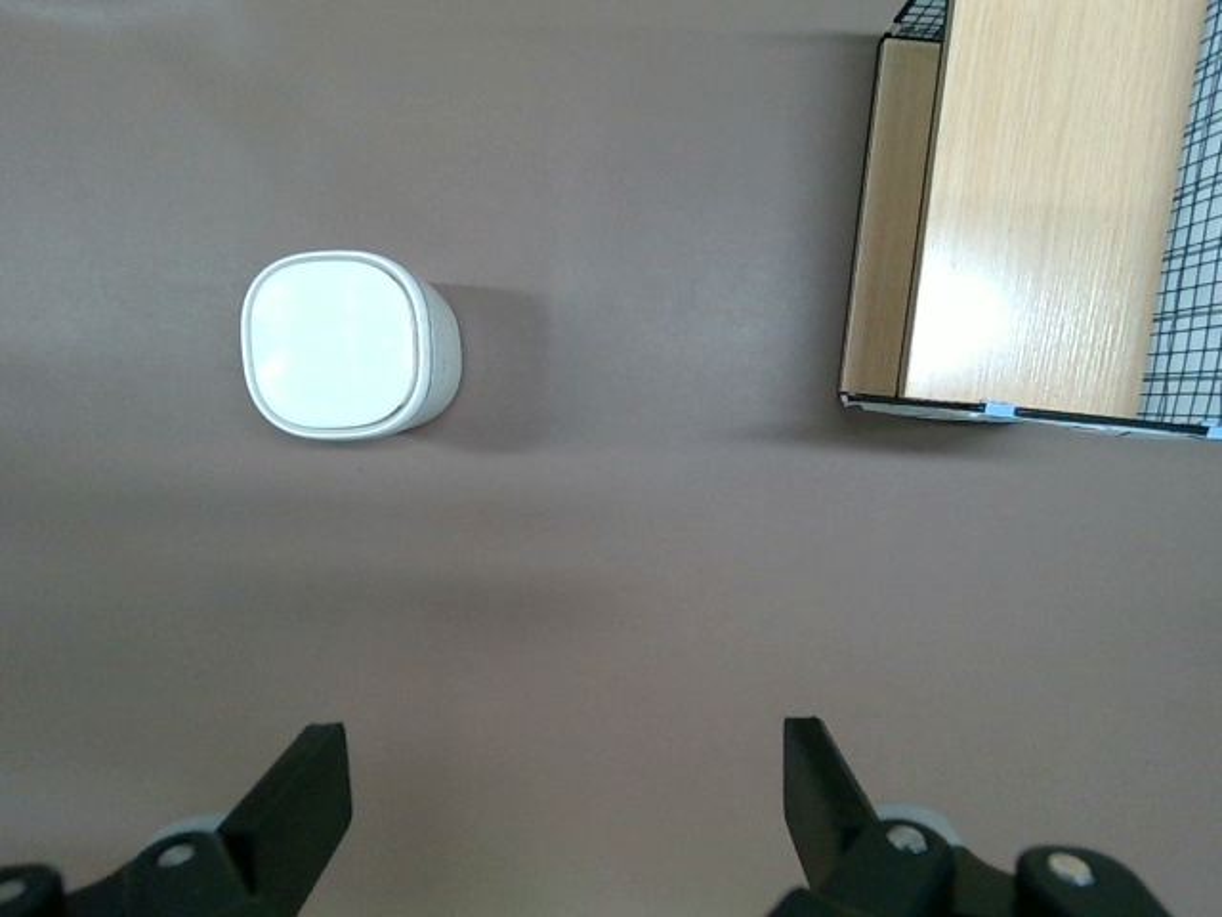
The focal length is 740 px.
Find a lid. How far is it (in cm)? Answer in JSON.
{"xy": [329, 316], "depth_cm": 50.6}
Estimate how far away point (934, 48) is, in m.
0.586
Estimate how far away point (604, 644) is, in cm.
67.0
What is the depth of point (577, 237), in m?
0.631
